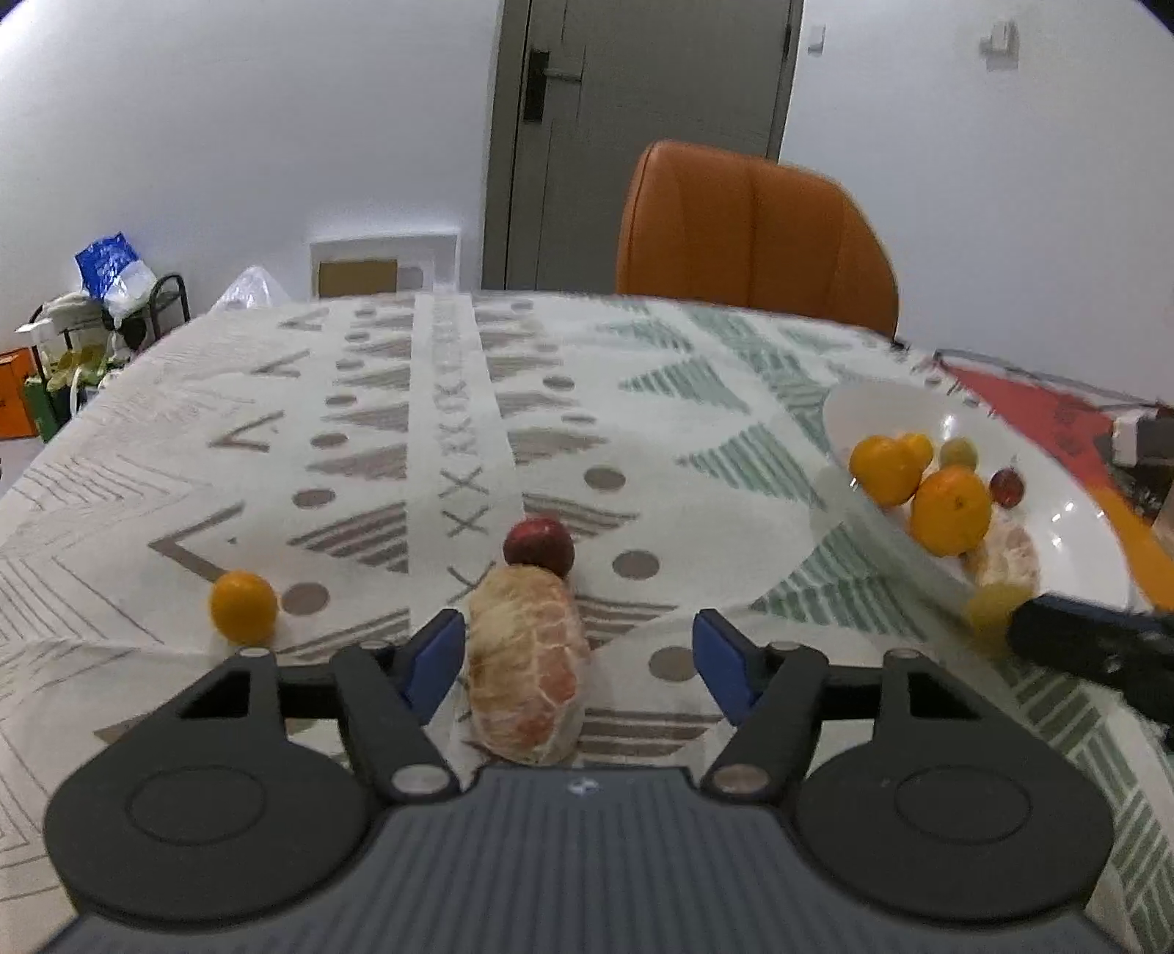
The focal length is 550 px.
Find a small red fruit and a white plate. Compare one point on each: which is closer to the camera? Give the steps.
Small red fruit: pixel (540, 541), depth ~ 18.5 cm
White plate: pixel (870, 402), depth ~ 28.1 cm
Compare the depths: 18.5 < 28.1
Closer to the camera: small red fruit
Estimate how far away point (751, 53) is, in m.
1.199
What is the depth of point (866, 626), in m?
0.189
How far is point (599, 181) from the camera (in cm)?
141.7
